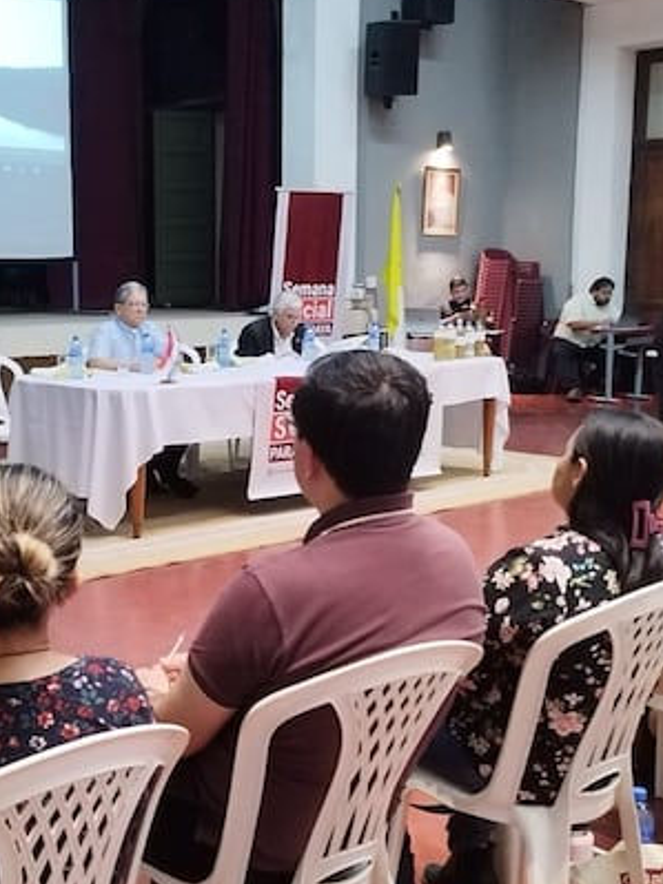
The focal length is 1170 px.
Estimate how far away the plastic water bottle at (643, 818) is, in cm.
217.8
